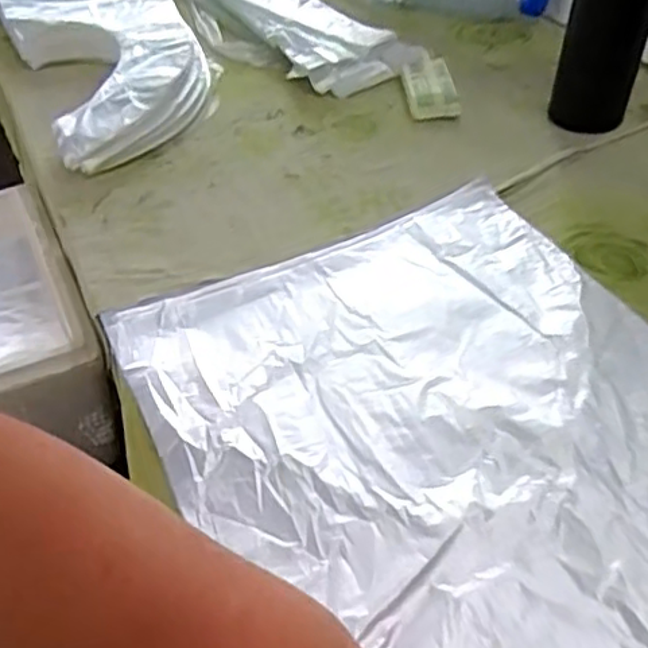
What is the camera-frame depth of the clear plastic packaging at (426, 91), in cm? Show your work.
Opposite edges: (426, 53), (445, 120)
Actual span across the line of sight: about 6.7 cm
Span in the image = sqrt((445 - 426)^2 + (120 - 53)^2) = 70 px
Focal length: about 760 px
Distance = focal length * actual span / span in the image = 760 * 6.7 / 70 = 72.7 cm
